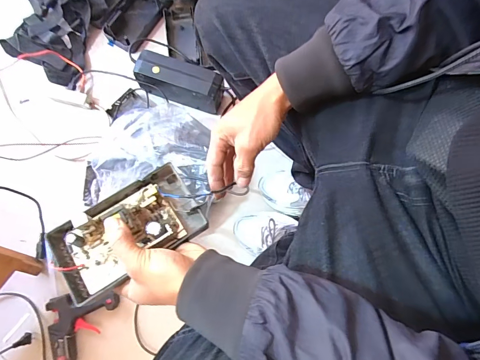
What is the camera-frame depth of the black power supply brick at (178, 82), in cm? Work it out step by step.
Edges: (134, 66), (222, 95)
Physical span parallel to the image plane ≈ 23.4 cm
Span in the image = √((222 - 134)² + (95 - 66)²) = 93 px
Focal length ≈ 330 px
Distance = focal length · physical span / span in the image = 330 · 23.4 / 93 = 83.0 cm
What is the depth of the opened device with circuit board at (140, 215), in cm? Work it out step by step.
Edges: (66, 283), (204, 202)
Physical span parallel to the image plane ≈ 19.0 cm
Span in the image = √((204 - 66)² + (283 - 202)²) = 160 px
Distance = focal length · physical span / span in the image = 330 · 19.0 / 160 = 39.2 cm
